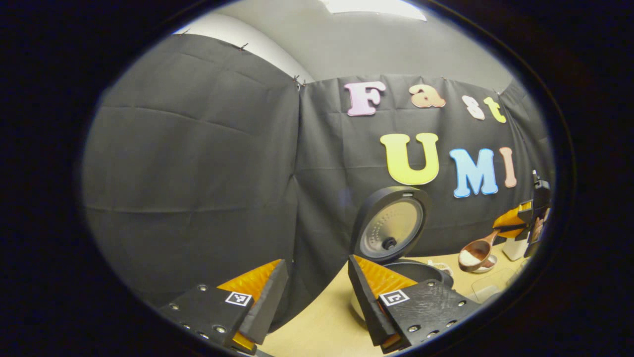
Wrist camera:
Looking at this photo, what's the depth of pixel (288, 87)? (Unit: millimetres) 1016
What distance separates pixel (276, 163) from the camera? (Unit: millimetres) 881
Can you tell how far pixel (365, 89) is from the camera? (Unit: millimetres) 940
